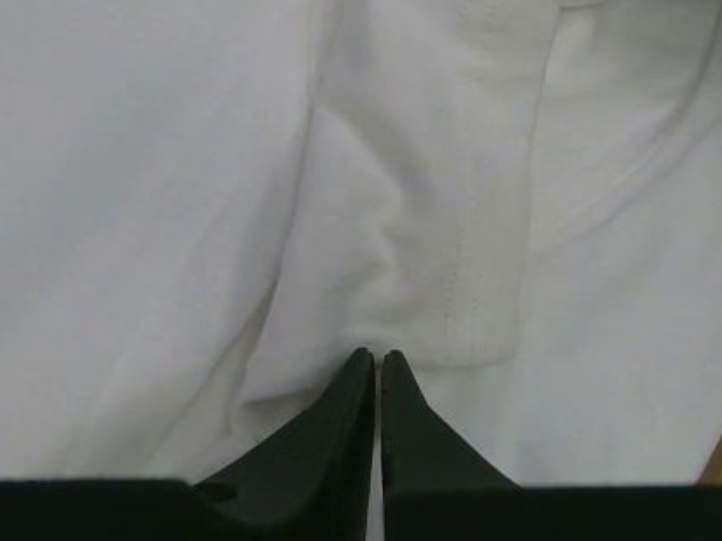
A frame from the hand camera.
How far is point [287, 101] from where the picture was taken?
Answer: Roughly 16.5 cm.
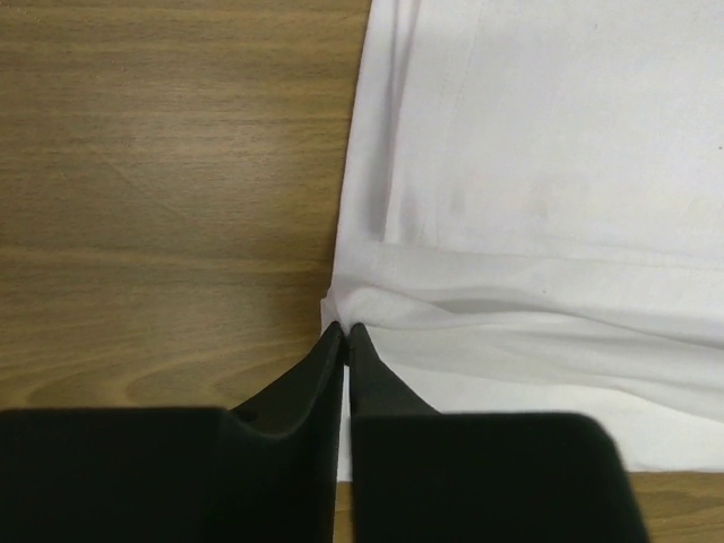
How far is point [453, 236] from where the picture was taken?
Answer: Roughly 16.4 cm.
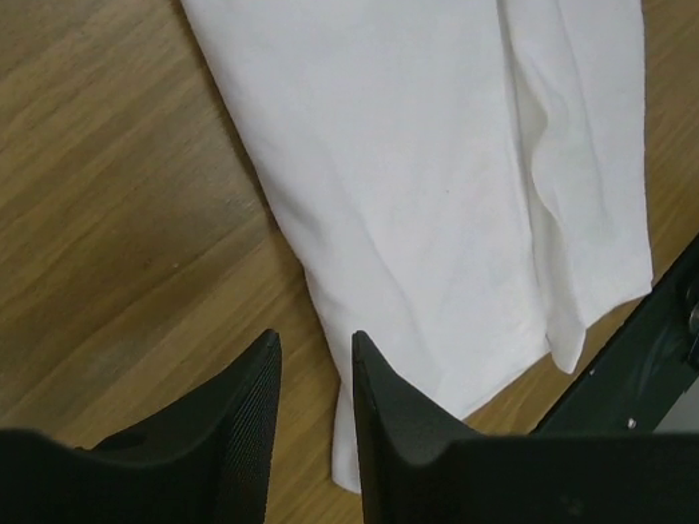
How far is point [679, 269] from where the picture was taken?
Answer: Roughly 37.9 cm.
